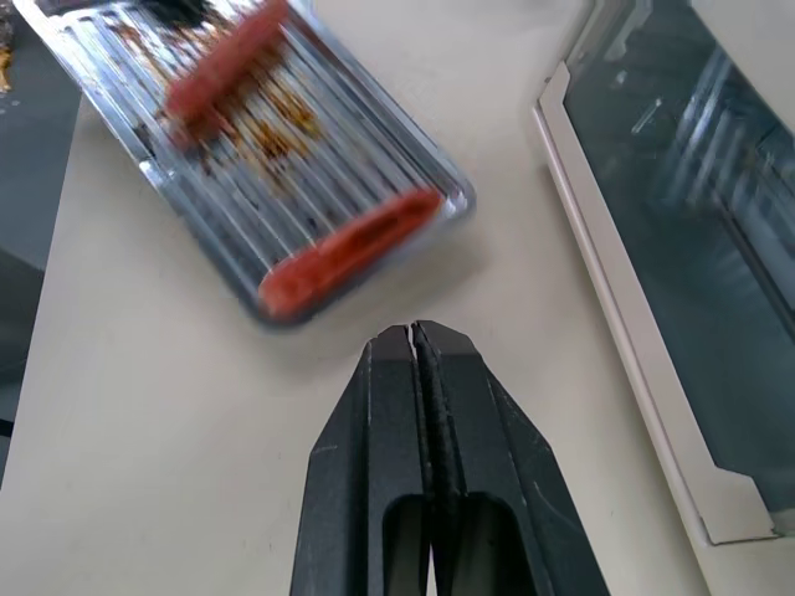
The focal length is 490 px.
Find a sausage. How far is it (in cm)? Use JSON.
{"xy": [302, 279], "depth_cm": 20.5}
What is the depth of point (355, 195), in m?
0.248
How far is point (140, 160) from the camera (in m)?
0.239
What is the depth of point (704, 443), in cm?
18.8
